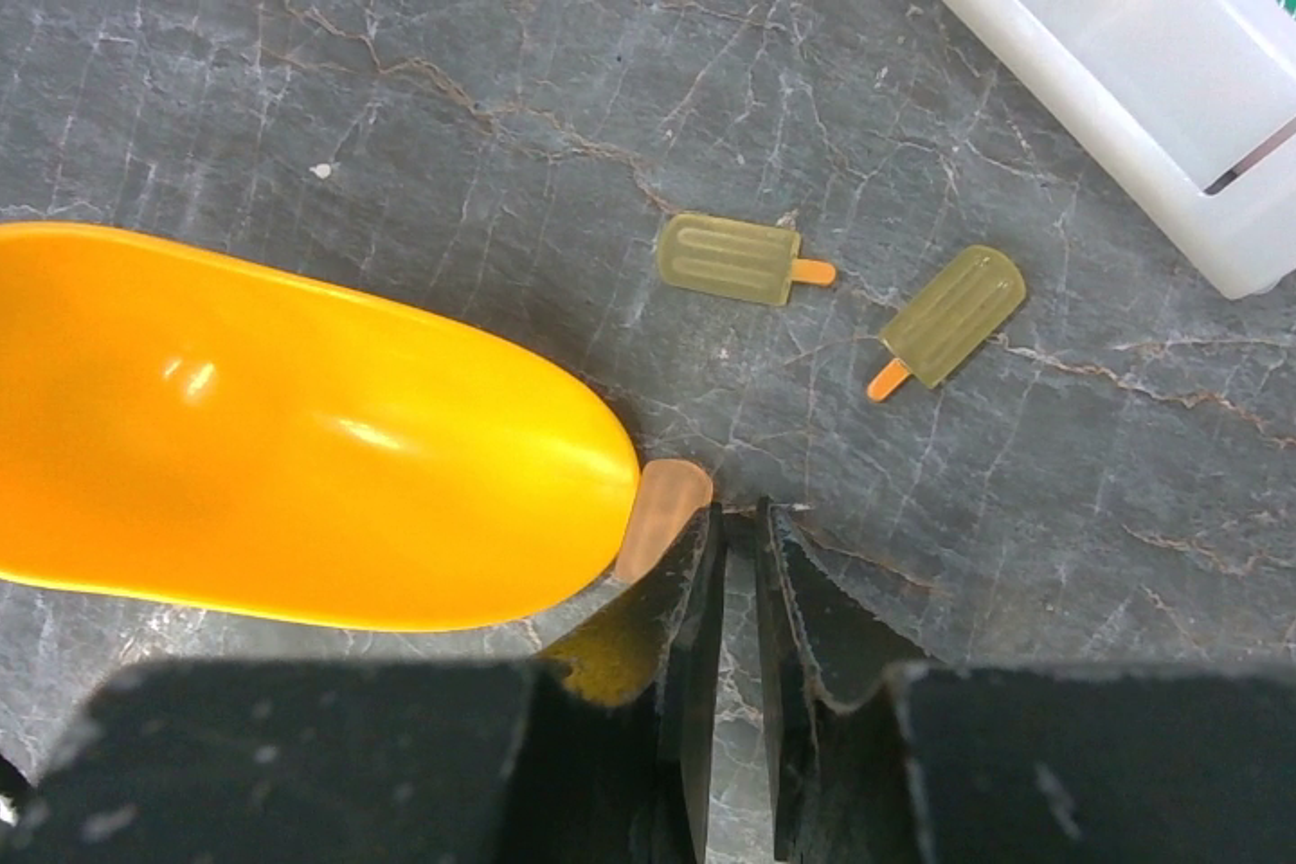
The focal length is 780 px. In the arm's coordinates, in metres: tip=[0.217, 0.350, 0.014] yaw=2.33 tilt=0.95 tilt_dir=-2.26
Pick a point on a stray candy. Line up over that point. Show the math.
Stray candy: pixel (729, 260)
Going straight down, the gripper lands at: (741, 520)
Error right in the image ≈ -0.001 m
Error up in the image ≈ 0.051 m
Image right, in the arm's axes = (cos(yaw), sin(yaw)) = (cos(2.33), sin(2.33)) = (-0.688, 0.725)
Image up, in the arm's axes = (-sin(yaw), cos(yaw)) = (-0.725, -0.688)
Move = error right × image right + error up × image up = -0.001 × (-0.688, 0.725) + 0.051 × (-0.725, -0.688) = (-0.036, -0.036) m
Target = tip + move = (0.217, 0.350) + (-0.036, -0.036) = (0.181, 0.314) m
Length of the move = √((-0.036)² + (-0.036)²) = 0.051 m
Lined up before the move (within 0.02 m)? 0.051 ≥ 0.02, so no
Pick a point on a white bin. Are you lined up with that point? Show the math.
White bin: pixel (1196, 89)
Going straight down, the gripper lands at: (741, 520)
Error right in the image ≈ 0.071 m
Error up in the image ≈ 0.062 m
Image right, in the arm's axes = (cos(yaw), sin(yaw)) = (cos(2.33), sin(2.33)) = (-0.688, 0.725)
Image up, in the arm's axes = (-sin(yaw), cos(yaw)) = (-0.725, -0.688)
Move = error right × image right + error up × image up = 0.071 × (-0.688, 0.725) + 0.062 × (-0.725, -0.688) = (-0.094, 0.009) m
Target = tip + move = (0.217, 0.350) + (-0.094, 0.009) = (0.123, 0.359) m
Length of the move = √((-0.094)² + 0.009²) = 0.094 m
Lined up (within 0.02 m)? 0.094 ≥ 0.02, so no
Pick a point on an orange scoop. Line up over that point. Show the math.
Orange scoop: pixel (279, 450)
Going straight down, the gripper lands at: (741, 520)
Error right in the image ≈ -0.082 m
Error up in the image ≈ 0.013 m
Image right, in the arm's axes = (cos(yaw), sin(yaw)) = (cos(2.33), sin(2.33)) = (-0.688, 0.725)
Image up, in the arm's axes = (-sin(yaw), cos(yaw)) = (-0.725, -0.688)
Move = error right × image right + error up × image up = -0.082 × (-0.688, 0.725) + 0.013 × (-0.725, -0.688) = (0.047, -0.068) m
Target = tip + move = (0.217, 0.350) + (0.047, -0.068) = (0.264, 0.282) m
Length of the move = √(0.047² + (-0.068)²) = 0.083 m
Lined up before the move (within 0.02 m)? 0.083 ≥ 0.02, so no
